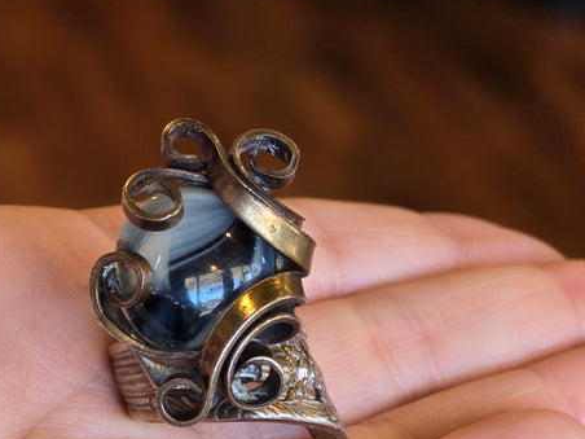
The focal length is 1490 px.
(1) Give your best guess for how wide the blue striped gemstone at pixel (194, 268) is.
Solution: 1.7 centimetres.
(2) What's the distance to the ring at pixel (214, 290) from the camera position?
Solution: 16.3 centimetres.
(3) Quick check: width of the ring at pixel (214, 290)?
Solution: 2.4 centimetres.
